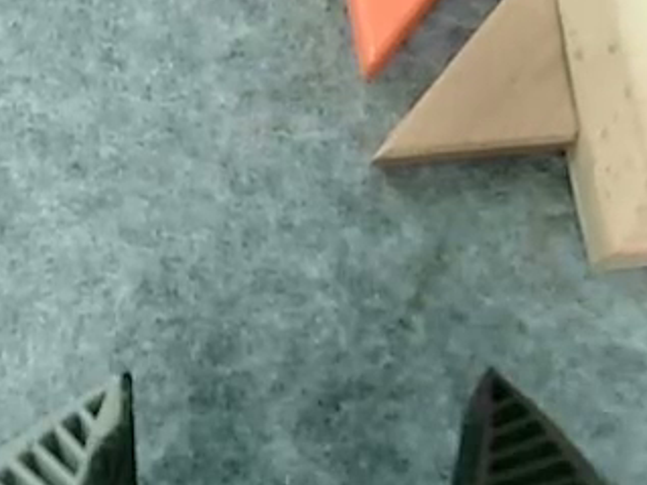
What is the depth value of the point at (41, 414), in cm?
~13.0 cm
How far is the point at (615, 258) from the point at (155, 341), in cm?
~7.0 cm
In this picture, how far from the camera is the point at (493, 189), in cm?
~15.0 cm
Can you estimate how far the point at (637, 189) is from the point at (493, 189), in cm?
~2.0 cm
the point at (556, 7) further than 20 cm from cam
nope
What distance separates the point at (615, 258) from the camera, in cm?
~14.4 cm
